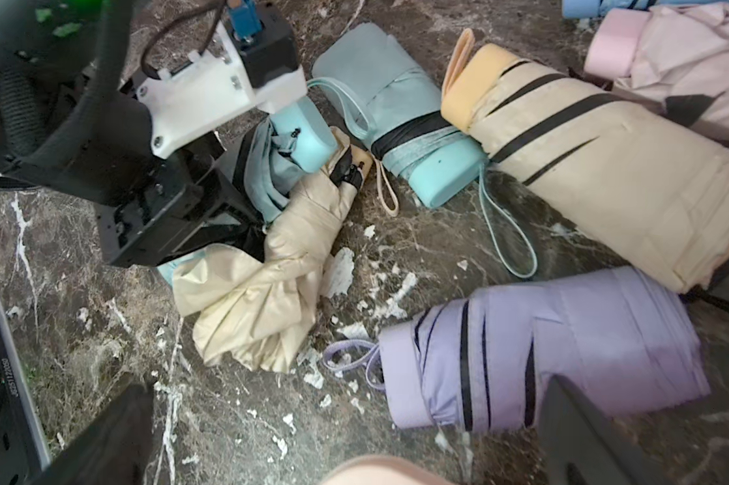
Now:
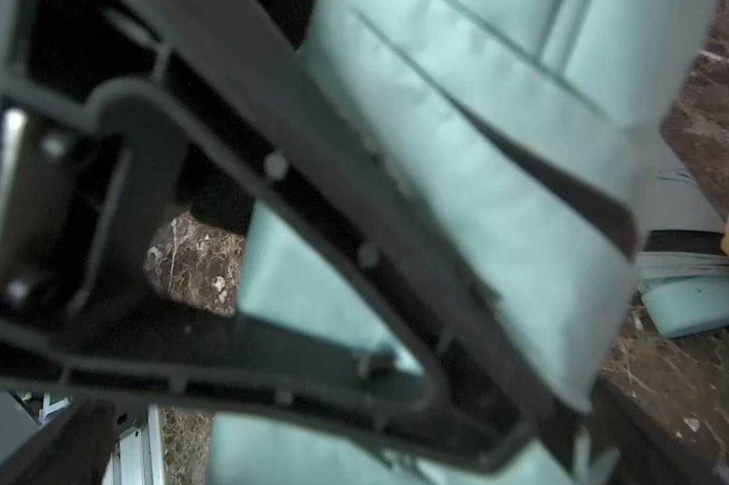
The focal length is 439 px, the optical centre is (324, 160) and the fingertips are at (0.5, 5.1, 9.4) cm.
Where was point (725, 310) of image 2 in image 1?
[460, 167]
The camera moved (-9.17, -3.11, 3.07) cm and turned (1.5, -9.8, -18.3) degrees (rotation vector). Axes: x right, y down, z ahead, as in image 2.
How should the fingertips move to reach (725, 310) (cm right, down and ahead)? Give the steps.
Same point in image 1: (460, 167)
Lens distortion: small
Corrected for the turn = (460, 167) rotated by (-1.5, 9.8, 18.3) degrees = (535, 237)
Disparity in x = 535 - 725 = -190 px
Pixels from centre = 535 - 324 = 211 px
Depth = (focal length * move right - pixels from centre * move ahead) / disparity = (439 * (-9.17) - 211 * 3.07) / (-190) = (-4025.63 - 647.77) / (-190) = -4673.4 / (-190) = 24.6 cm
Right of the camera ≈ 22.6 cm
Down from the camera ≈ 7.8 cm
Offset = (right, down, depth) - fingertips = (22.6, 7.8, 24.6) - (0.5, 5.1, 9.4) = (22.1, 2.7, 15.2) cm
Would closing now pinch that exact spot? no
